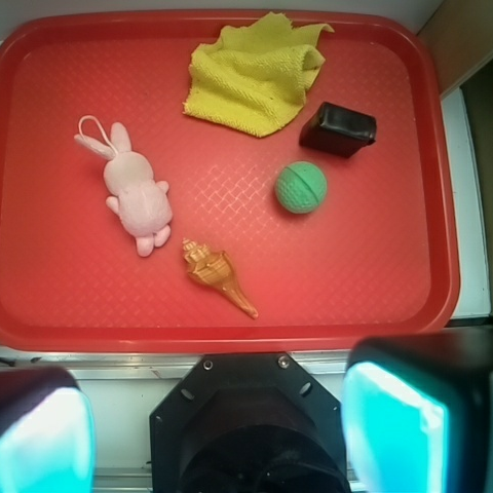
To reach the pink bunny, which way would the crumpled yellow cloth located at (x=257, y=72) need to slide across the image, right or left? left
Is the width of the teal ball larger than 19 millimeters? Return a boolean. true
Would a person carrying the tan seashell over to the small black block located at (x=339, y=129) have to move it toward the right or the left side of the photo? right
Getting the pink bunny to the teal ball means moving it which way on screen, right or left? right
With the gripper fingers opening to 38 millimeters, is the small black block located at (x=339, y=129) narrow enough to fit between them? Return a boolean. false
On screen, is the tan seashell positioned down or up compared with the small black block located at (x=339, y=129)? down
